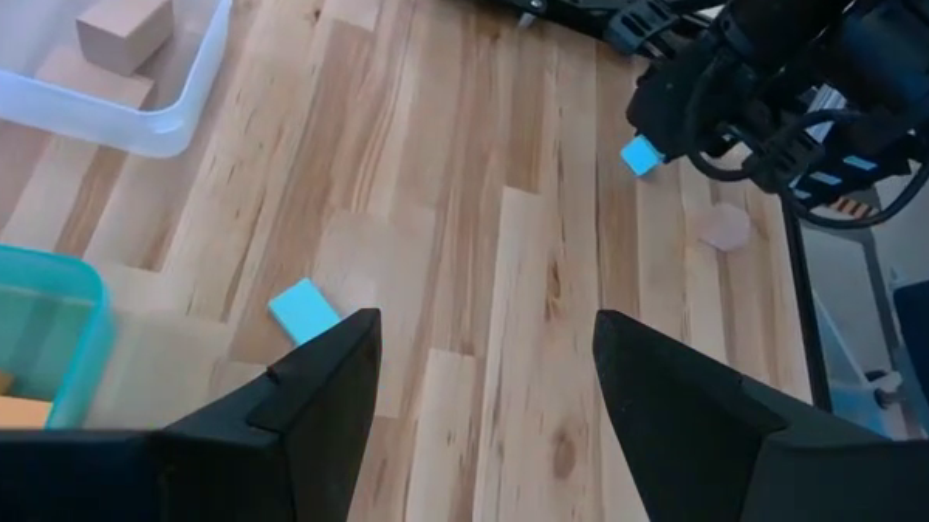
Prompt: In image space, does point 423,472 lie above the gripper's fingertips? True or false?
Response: False.

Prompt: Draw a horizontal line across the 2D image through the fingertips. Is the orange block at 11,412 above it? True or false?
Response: False.

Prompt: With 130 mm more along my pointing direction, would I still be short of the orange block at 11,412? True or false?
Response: False.

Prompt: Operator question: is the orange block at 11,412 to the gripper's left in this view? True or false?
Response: True.

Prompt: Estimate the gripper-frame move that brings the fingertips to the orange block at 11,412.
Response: Left 223 mm; down 102 mm; forward 101 mm.

